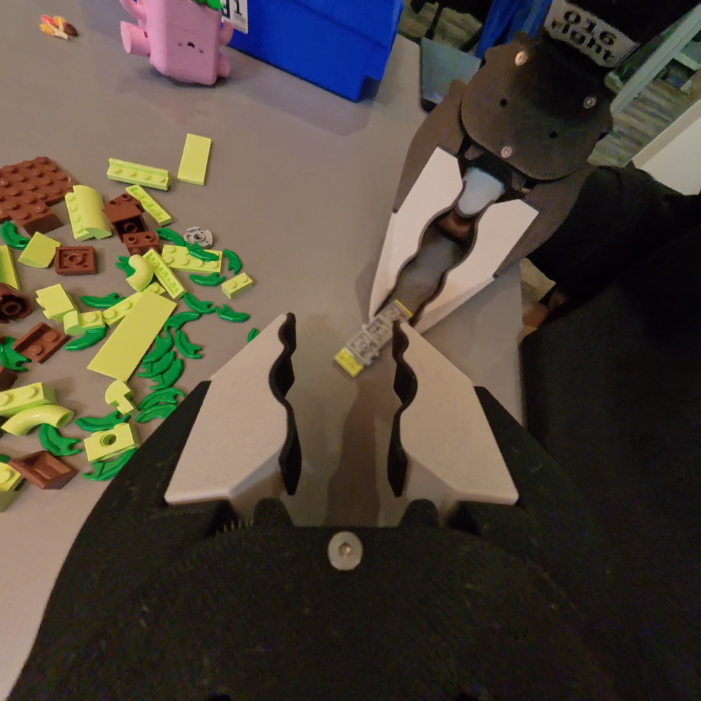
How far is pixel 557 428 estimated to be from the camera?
182 millimetres

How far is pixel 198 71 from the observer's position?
0.235 meters

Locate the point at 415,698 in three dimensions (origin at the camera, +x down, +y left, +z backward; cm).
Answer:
(4.3, -0.8, -3.7)

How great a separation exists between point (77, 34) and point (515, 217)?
0.361 metres

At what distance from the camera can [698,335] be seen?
17.2cm

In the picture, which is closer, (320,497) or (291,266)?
(320,497)

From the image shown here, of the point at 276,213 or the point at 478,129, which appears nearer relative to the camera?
the point at 478,129

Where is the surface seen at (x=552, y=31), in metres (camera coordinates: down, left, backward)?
(-0.148, -0.094, -0.136)

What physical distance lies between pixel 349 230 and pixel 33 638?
0.255 m

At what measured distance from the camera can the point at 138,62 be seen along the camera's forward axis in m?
0.239

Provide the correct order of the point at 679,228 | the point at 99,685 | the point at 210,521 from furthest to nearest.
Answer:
the point at 679,228, the point at 210,521, the point at 99,685

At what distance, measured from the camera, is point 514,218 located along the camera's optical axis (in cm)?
16.3

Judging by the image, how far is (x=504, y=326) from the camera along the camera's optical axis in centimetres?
23.2

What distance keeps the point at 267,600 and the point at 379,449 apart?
0.124 metres

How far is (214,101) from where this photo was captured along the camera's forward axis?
246 millimetres

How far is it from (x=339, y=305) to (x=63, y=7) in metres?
0.342

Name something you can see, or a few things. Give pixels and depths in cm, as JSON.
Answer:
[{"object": "grey table", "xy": [303, 190], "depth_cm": 23.3}, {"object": "blue box", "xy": [314, 41], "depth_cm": 26.8}]

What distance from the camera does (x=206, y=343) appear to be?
6.34 inches
